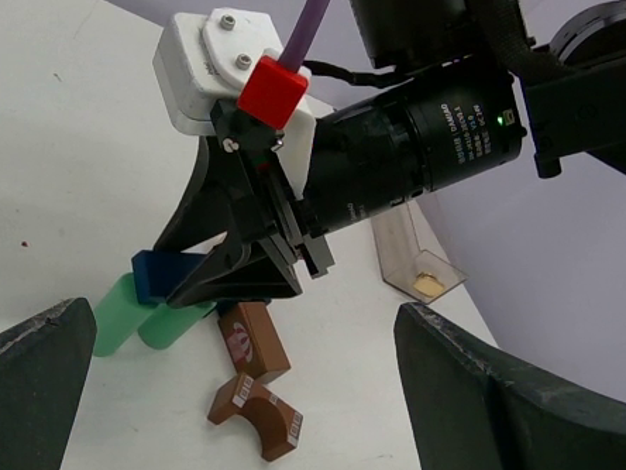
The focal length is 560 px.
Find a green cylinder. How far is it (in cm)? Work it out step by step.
Pixel: (120, 312)
Endpoints: (100, 301), (132, 335)
Apparent size = sqrt((132 - 100)**2 + (335 - 301)**2) = 47 px
Actual size ~ 2.9 cm
Depth = focal length * actual size / apparent size = 560 * 2.9 / 47 = 34.6 cm
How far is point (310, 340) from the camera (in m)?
0.51
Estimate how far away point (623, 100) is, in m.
0.22
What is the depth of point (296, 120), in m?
0.21
